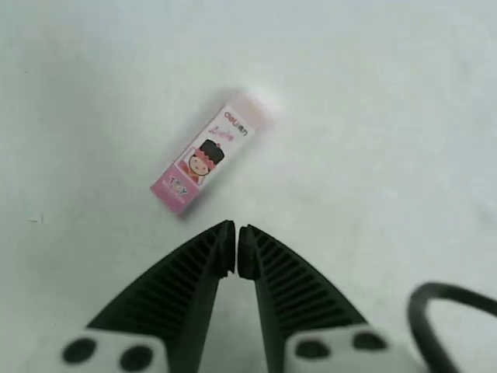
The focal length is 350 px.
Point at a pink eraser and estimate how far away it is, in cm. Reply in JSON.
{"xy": [234, 126], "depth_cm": 15.4}
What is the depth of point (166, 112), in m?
0.157
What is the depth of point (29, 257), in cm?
19.0
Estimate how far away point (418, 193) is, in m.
0.149
